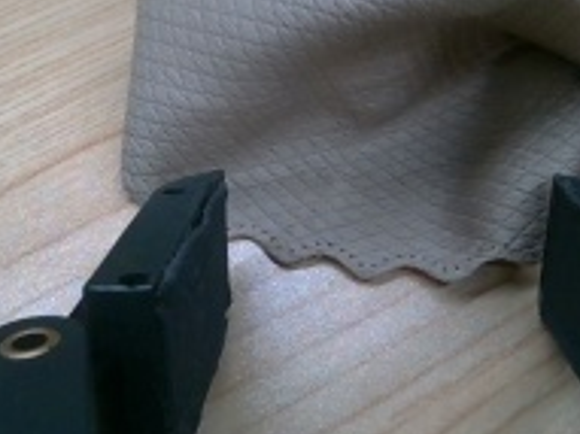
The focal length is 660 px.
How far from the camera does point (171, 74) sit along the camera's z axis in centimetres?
10.4

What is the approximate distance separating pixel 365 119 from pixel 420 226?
20 millimetres

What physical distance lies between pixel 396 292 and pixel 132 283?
0.174 ft

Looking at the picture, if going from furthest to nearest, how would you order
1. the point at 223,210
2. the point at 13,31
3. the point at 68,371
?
the point at 13,31, the point at 223,210, the point at 68,371

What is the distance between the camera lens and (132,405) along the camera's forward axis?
7.1 centimetres

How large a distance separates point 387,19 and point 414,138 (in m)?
0.02

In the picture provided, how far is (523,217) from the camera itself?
0.10 meters

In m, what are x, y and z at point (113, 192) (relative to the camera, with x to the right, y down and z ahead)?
(-0.030, -0.004, 0.116)

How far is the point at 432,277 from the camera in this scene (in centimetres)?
11.0

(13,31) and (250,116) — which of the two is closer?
(250,116)

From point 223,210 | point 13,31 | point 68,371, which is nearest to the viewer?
point 68,371

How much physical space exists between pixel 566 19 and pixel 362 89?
3.2 cm

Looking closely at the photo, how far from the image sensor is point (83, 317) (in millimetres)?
70

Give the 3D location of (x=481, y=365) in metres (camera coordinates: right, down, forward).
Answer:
(0.030, 0.023, 0.103)

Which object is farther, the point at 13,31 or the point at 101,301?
the point at 13,31

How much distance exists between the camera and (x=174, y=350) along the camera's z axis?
0.07m

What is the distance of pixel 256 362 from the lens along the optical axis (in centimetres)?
10.5

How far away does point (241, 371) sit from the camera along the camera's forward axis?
10.4cm

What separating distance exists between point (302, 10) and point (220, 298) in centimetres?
4.4

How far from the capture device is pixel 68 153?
0.12 metres

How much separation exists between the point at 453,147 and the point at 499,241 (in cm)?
1.7

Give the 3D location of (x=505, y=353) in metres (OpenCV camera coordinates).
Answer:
(0.034, 0.022, 0.104)

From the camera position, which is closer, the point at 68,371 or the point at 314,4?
the point at 68,371
